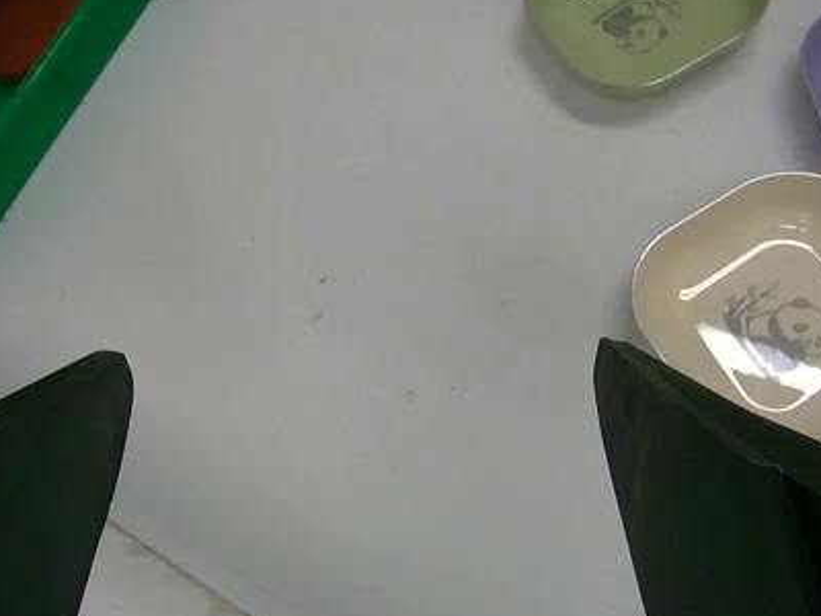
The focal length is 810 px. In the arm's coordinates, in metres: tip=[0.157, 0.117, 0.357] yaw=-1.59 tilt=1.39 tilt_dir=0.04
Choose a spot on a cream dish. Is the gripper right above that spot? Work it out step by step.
Cream dish: pixel (797, 304)
Spot straight below the gripper: (574, 588)
Error right in the picture ~ 0.142 m
Error up in the picture ~ 0.143 m
Picture right, in the arm's axes = (cos(yaw), sin(yaw)) = (cos(-1.59), sin(-1.59)) = (-0.019, -1.000)
Picture up, in the arm's axes = (-sin(yaw), cos(yaw)) = (1.000, -0.019)
Move = error right * picture right + error up * picture up = 0.142 * (-0.019, -1.000) + 0.143 * (1.000, -0.019) = (0.140, -0.145) m
Target = tip + move = (0.157, 0.117) + (0.140, -0.145) = (0.297, -0.028) m
Length of the move = sqrt(0.140**2 + (-0.145)**2) = 0.202 m
Lined up (within 0.02 m)? 0.202 >= 0.02, so no
